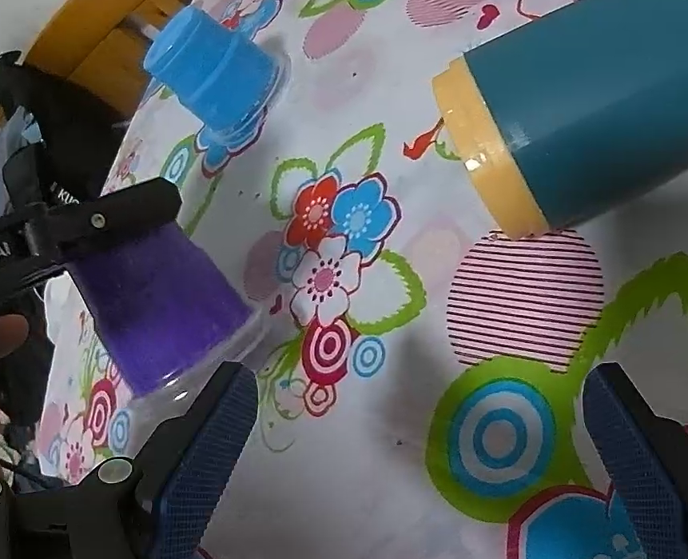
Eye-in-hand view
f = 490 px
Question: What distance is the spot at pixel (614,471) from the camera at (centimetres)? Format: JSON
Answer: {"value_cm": 8.9}

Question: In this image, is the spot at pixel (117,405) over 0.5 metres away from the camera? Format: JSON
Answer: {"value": false}

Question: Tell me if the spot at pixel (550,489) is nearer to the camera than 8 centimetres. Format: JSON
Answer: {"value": false}

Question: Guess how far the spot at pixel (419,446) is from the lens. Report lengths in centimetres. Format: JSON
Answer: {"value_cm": 16.8}

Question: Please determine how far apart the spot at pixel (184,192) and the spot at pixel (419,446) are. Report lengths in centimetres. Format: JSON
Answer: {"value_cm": 25.7}

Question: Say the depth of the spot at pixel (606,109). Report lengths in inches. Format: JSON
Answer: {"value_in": 4.5}

